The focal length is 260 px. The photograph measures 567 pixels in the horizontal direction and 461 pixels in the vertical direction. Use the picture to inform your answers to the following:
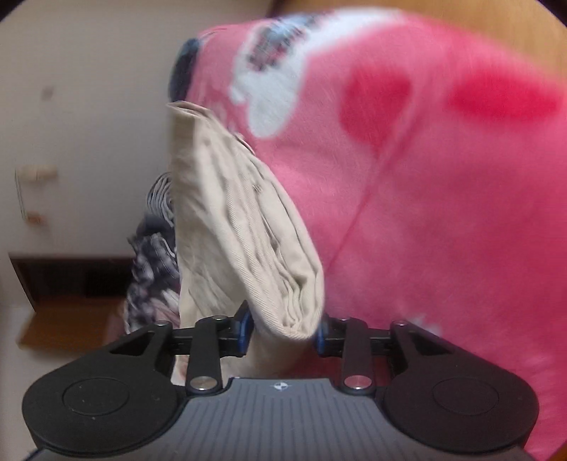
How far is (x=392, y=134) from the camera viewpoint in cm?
11.4

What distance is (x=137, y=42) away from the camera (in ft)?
3.400

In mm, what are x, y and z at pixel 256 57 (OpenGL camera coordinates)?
(-29, 216, -252)

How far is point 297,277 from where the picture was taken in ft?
0.439

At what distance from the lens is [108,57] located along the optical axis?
100.7 cm

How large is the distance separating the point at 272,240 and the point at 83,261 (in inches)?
97.20

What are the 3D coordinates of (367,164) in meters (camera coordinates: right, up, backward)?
(0.045, 0.041, -0.130)

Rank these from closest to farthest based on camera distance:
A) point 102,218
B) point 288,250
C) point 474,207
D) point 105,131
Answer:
point 474,207, point 288,250, point 105,131, point 102,218

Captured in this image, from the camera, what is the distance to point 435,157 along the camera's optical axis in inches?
3.80

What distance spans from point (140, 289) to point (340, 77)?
0.637 metres

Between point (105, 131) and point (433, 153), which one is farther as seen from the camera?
point (105, 131)

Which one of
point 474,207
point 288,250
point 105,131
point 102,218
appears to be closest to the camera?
point 474,207

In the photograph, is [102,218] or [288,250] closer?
[288,250]

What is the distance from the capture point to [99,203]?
161.2 cm

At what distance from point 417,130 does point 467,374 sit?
4.01 inches

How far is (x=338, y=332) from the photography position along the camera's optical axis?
0.310 feet

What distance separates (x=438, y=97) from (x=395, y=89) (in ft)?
0.086

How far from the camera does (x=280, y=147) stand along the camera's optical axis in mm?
199

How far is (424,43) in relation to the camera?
94 millimetres

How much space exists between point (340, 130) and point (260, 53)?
18.5 cm

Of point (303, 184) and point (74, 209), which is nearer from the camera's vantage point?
point (303, 184)

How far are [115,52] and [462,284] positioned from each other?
179.2cm

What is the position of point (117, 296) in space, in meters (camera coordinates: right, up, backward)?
(-1.779, -0.574, -2.465)
